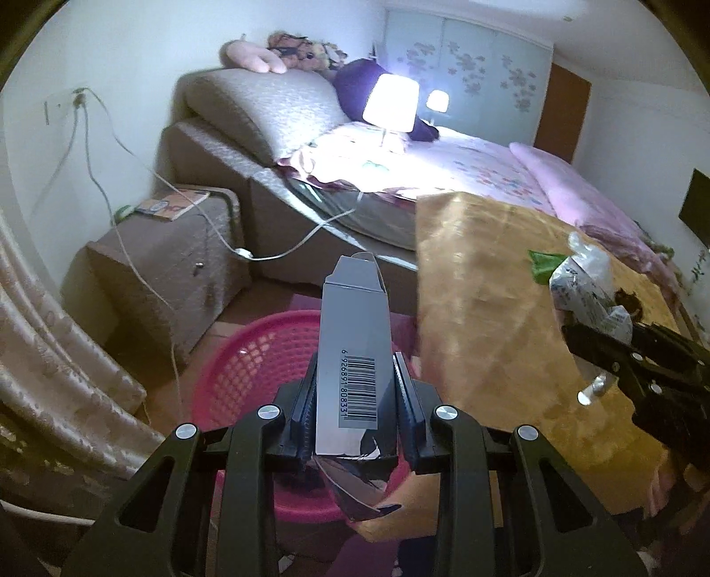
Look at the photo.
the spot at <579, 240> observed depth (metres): 0.258
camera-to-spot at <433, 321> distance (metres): 0.258
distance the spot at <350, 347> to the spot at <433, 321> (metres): 0.171
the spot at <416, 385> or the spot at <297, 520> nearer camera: spot at <416, 385>
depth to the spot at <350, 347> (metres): 0.106
